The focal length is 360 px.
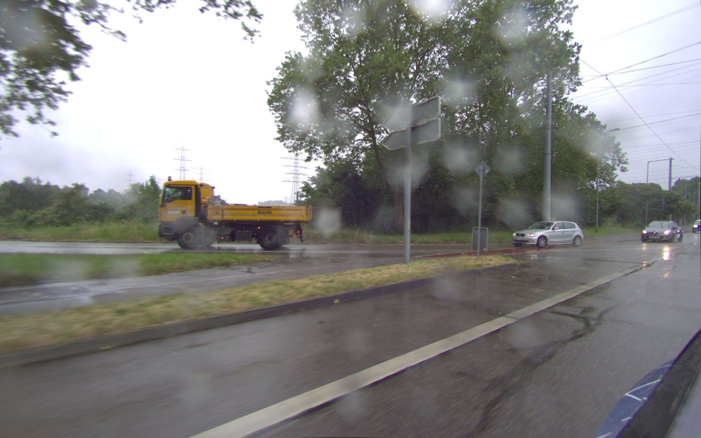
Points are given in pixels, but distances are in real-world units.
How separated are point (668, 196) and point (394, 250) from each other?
1722 inches

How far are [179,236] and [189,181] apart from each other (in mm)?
2742

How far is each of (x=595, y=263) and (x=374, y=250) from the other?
798 cm

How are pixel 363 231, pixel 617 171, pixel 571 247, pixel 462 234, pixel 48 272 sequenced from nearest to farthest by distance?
pixel 48 272 → pixel 571 247 → pixel 462 234 → pixel 363 231 → pixel 617 171

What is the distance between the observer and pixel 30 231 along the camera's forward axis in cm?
2251

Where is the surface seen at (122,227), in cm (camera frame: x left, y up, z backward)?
(1407, -78, -2280)

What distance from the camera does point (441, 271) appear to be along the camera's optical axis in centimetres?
900

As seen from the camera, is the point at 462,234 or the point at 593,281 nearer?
the point at 593,281

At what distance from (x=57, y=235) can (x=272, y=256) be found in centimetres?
1718

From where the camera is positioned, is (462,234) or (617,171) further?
(617,171)

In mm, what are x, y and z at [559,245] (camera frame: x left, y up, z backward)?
(-11274, -1564, -19131)

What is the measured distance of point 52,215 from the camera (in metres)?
28.1

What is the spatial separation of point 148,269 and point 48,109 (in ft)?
20.8

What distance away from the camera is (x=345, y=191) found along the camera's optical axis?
24890mm

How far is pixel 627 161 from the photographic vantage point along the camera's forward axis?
34888mm

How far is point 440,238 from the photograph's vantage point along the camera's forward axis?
73.3ft

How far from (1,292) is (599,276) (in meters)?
13.0

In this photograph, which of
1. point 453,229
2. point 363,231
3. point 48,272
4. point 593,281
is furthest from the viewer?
point 453,229

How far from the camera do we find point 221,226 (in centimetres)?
1676

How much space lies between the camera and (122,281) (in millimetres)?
7723

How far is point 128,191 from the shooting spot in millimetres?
30478

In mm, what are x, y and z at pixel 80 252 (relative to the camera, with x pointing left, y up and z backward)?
(9559, -1289, -13044)

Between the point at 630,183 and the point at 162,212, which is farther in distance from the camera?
the point at 630,183
